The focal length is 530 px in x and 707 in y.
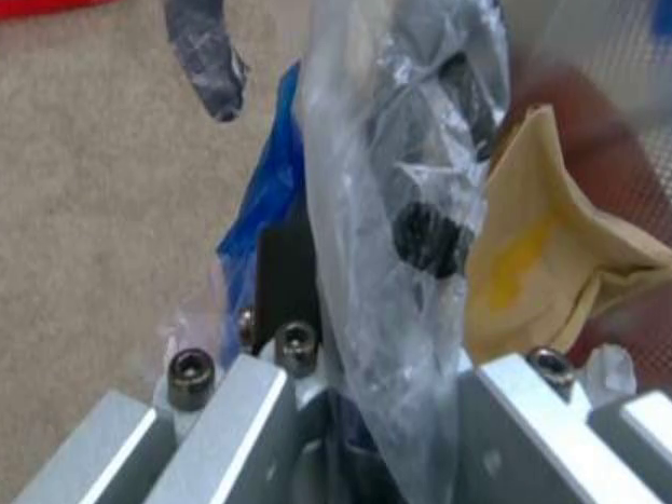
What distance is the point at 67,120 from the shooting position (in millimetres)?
450

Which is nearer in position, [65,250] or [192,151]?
[65,250]

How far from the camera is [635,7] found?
187 millimetres

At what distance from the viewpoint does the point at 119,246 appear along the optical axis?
1.453ft

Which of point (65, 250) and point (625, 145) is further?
point (65, 250)

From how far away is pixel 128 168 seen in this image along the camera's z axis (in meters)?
0.46

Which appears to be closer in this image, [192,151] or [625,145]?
[625,145]

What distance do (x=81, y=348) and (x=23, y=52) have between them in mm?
215

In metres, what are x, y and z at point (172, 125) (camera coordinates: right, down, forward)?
(-0.159, -0.092, 0.492)

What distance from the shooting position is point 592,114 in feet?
0.70

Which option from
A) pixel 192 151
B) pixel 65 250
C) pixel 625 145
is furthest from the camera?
pixel 192 151

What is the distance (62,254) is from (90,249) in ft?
0.07

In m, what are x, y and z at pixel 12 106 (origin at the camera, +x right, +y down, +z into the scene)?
(-0.286, -0.096, 0.432)

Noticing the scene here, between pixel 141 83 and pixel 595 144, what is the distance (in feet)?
1.34

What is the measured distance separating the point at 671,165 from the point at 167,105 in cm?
41.7

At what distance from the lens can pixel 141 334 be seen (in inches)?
17.40

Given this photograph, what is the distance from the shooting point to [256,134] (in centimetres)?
53.6

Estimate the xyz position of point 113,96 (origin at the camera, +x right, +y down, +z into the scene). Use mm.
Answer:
(-211, -110, 474)

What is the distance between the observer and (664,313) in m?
0.22

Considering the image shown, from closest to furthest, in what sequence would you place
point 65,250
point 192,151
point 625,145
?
point 625,145 < point 65,250 < point 192,151

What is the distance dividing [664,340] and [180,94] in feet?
1.40

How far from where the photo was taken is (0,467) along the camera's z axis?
37.3cm
